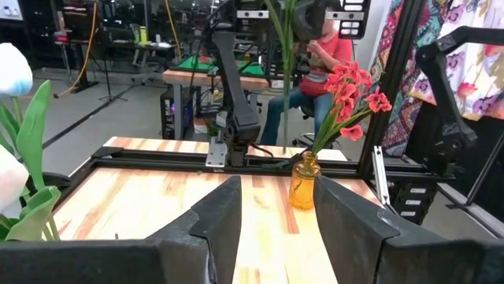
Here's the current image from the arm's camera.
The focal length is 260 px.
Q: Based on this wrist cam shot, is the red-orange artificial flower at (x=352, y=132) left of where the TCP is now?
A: No
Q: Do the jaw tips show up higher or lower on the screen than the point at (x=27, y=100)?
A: Lower
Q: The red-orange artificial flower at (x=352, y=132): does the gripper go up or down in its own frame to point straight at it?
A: down
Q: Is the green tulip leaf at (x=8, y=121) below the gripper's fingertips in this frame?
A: No
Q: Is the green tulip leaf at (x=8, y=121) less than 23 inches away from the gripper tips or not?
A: Yes
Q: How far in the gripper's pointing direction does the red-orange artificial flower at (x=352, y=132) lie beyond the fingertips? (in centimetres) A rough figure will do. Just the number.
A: 33
